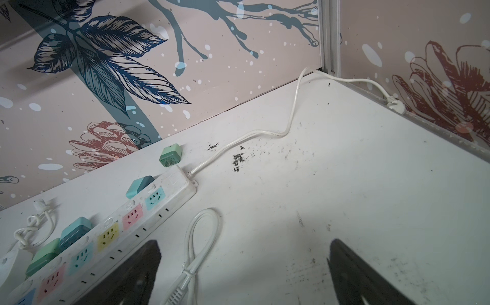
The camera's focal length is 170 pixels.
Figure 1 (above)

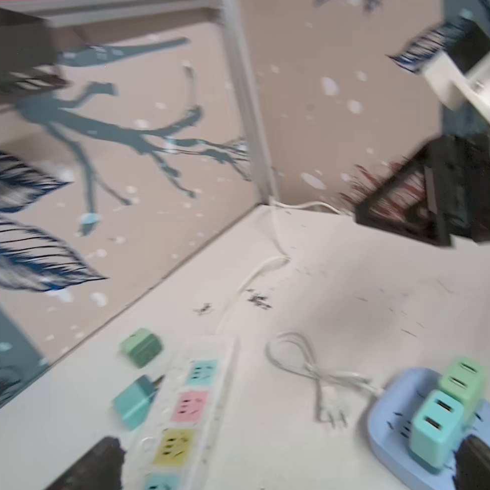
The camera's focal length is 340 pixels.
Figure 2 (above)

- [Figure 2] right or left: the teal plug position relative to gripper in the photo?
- left
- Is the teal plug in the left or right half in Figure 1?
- left
